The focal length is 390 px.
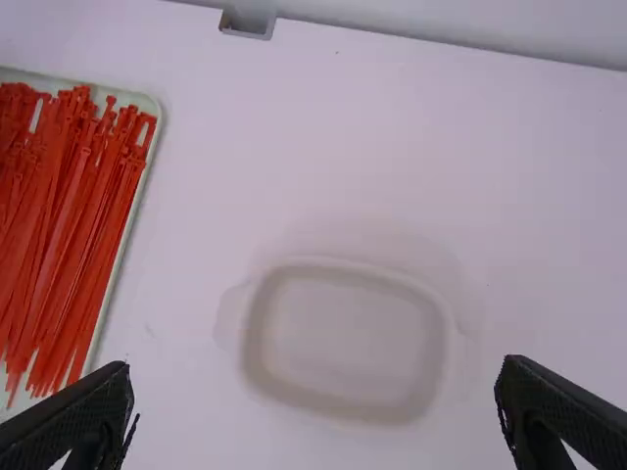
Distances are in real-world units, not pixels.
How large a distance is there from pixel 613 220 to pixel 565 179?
0.204ft

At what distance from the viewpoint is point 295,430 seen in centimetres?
37.3

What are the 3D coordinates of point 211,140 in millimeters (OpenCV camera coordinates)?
(-115, -110, 427)

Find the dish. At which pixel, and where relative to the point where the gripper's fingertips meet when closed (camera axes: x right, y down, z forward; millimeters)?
[343, 334], offset (28, 59, 287)

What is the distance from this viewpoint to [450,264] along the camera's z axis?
392 mm

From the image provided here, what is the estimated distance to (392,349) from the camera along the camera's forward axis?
37.7 centimetres

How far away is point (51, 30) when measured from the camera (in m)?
0.459

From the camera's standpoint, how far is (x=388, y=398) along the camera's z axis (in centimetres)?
37.0

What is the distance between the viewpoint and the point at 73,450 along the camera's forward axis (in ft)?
0.264

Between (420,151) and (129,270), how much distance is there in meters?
0.336

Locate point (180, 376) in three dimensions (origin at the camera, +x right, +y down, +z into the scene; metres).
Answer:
(-0.136, 0.139, 0.387)

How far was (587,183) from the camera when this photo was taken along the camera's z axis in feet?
1.308

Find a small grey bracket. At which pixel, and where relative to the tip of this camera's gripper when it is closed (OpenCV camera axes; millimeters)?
(246, 22), offset (-83, -297, 365)

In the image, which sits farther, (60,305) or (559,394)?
(60,305)

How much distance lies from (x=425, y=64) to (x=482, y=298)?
10.42 inches

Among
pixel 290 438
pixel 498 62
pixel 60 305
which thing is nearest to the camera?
pixel 290 438

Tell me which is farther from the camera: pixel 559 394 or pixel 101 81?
pixel 101 81

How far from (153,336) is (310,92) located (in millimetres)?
313

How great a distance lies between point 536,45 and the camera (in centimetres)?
42.6
